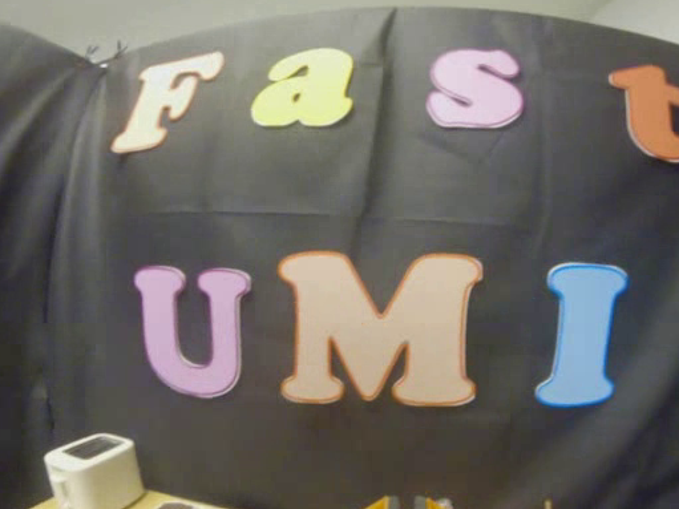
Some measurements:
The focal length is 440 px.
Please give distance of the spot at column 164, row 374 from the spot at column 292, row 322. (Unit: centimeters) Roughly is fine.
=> 33 centimeters.
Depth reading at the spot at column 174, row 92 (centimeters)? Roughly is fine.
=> 91 centimeters.
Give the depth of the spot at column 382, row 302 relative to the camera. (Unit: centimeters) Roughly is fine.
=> 80 centimeters.
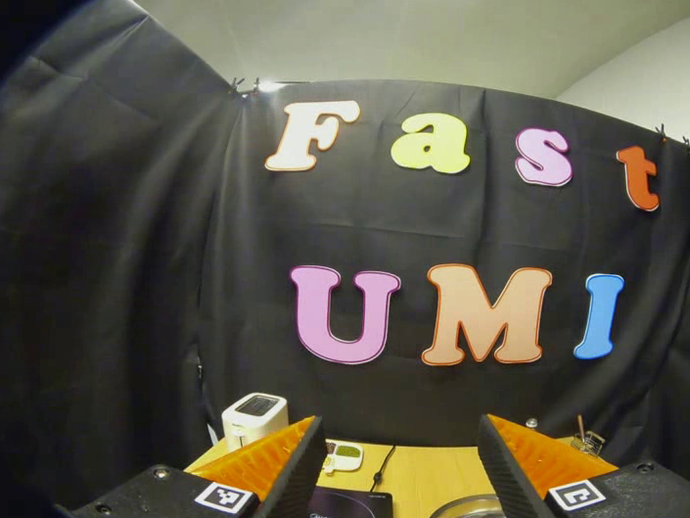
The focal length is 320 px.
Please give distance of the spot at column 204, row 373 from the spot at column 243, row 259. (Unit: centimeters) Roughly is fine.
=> 44 centimeters.
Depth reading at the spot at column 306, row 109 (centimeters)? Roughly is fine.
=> 92 centimeters.
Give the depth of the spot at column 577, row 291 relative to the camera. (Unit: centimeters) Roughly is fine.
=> 68 centimeters.
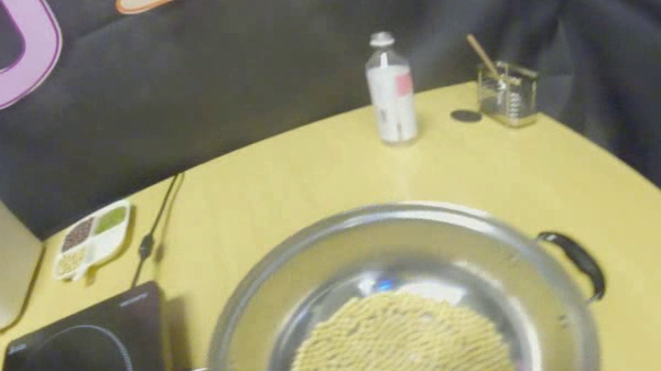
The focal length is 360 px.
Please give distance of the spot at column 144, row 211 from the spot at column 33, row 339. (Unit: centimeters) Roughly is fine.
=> 31 centimeters.
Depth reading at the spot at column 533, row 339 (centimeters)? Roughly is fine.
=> 22 centimeters.
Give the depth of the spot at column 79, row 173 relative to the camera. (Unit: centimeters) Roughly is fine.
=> 54 centimeters.
